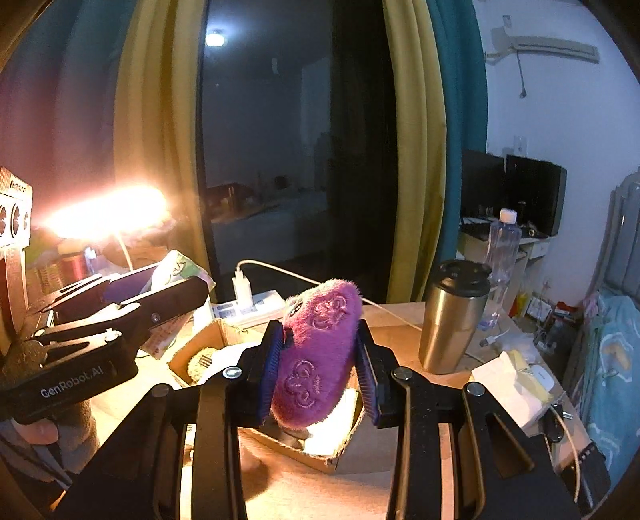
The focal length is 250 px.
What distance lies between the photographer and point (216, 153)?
64.7cm

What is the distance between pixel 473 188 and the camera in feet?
3.762

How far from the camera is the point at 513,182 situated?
1.159 m

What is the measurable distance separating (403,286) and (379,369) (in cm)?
91.6

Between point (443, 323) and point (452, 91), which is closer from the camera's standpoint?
point (443, 323)

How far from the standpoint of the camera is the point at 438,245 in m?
0.913

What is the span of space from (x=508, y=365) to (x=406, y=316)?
249 mm

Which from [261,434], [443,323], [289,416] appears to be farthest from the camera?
[443,323]

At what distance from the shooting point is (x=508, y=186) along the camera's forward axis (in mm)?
1198

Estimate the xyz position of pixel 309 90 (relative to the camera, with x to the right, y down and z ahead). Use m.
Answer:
(-0.024, -0.605, 0.721)

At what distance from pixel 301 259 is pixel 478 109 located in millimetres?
1311

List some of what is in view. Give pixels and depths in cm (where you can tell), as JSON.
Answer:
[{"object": "lit desk lamp", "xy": [108, 212], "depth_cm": 21.8}, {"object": "steel travel mug", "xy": [454, 316], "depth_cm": 27.2}, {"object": "water bottle", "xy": [502, 248]}, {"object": "pack", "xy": [176, 268], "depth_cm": 13.5}, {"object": "purple plush toy", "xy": [316, 356], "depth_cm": 9.7}, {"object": "white power strip", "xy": [255, 309], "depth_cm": 47.2}]

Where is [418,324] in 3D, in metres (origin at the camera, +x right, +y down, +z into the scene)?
(0.200, 0.123, 0.442)

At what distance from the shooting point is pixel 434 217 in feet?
2.791

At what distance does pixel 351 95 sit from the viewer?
755 mm

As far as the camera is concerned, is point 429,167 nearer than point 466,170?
Yes

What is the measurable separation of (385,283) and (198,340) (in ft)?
2.794

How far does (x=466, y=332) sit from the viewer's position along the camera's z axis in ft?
0.906
